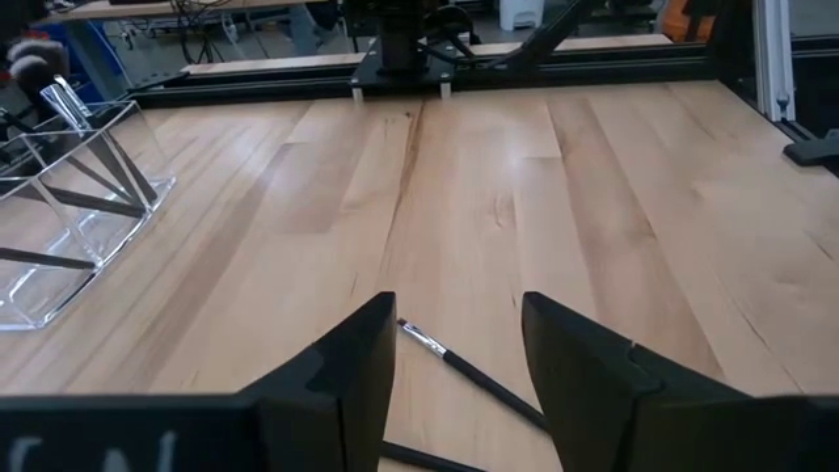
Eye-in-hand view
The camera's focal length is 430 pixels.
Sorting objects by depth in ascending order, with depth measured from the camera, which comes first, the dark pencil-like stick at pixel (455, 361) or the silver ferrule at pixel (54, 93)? The dark pencil-like stick.
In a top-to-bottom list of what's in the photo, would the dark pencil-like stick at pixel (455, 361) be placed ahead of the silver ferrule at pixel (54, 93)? No.
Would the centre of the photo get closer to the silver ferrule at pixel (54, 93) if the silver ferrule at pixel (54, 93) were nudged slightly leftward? No.
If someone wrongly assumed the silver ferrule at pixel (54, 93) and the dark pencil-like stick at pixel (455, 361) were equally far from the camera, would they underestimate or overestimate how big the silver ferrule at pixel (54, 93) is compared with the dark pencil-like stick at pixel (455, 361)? Underestimate.
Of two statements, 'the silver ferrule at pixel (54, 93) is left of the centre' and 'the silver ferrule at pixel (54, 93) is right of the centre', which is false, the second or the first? The second.
